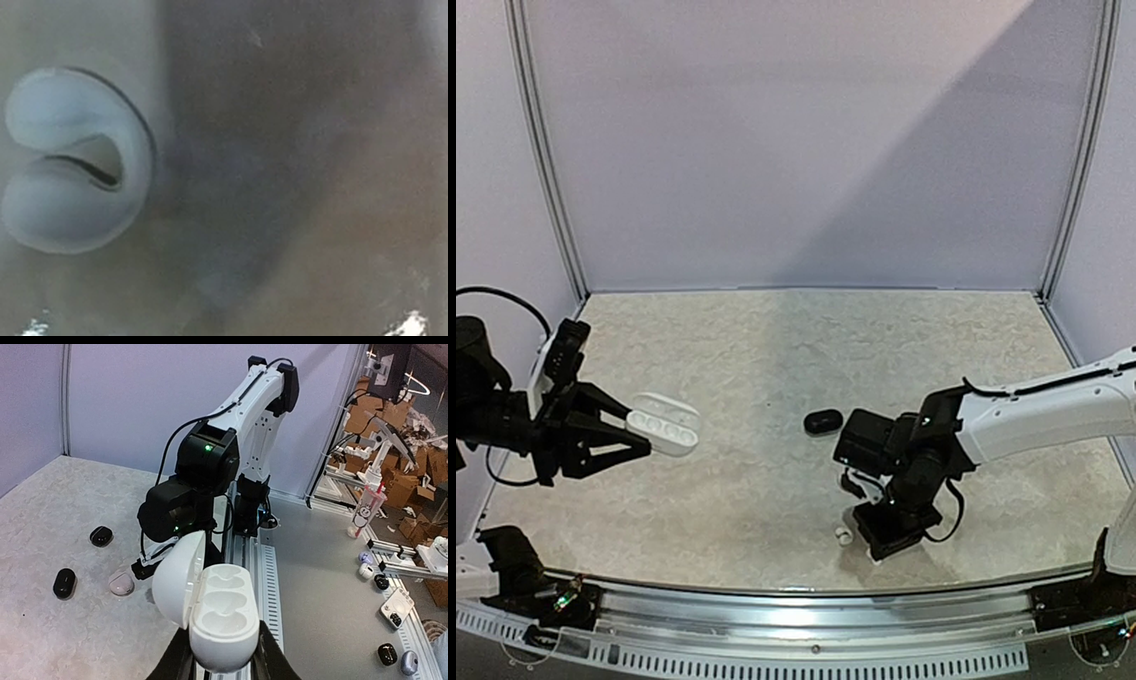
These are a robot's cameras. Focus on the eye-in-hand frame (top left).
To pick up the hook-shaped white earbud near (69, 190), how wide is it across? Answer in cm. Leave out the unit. 1.9
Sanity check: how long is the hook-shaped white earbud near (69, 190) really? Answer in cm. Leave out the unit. 2.8
